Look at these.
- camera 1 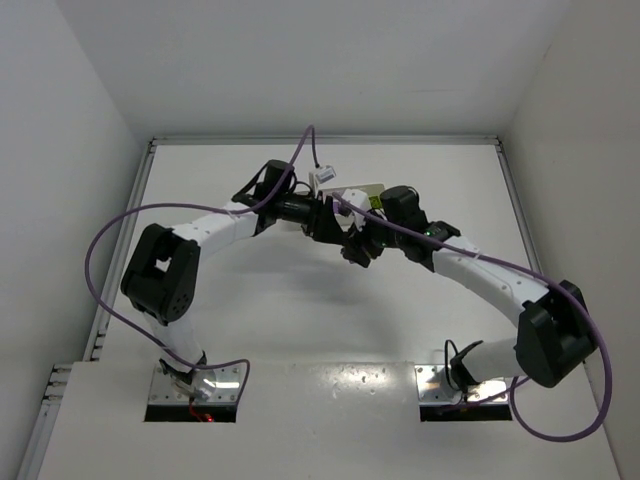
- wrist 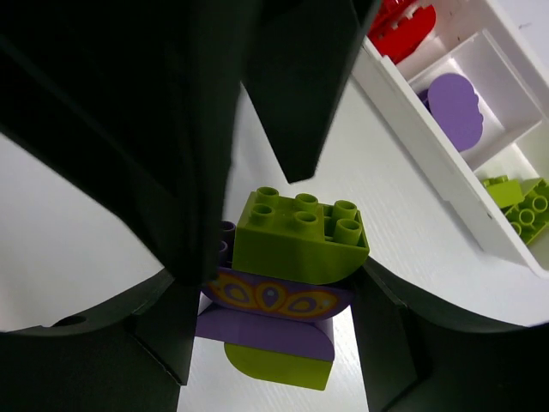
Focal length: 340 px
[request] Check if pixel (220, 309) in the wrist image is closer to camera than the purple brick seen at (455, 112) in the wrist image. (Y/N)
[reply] Y
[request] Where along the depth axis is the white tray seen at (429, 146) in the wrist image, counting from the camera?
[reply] 10.2 in
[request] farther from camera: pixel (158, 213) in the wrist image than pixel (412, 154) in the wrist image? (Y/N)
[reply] N
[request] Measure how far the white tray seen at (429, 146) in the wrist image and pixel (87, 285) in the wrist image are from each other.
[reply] 11.7 in
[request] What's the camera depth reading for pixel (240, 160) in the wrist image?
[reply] 11.4 in
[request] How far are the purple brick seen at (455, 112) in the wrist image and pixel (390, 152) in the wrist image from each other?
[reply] 2.3 in
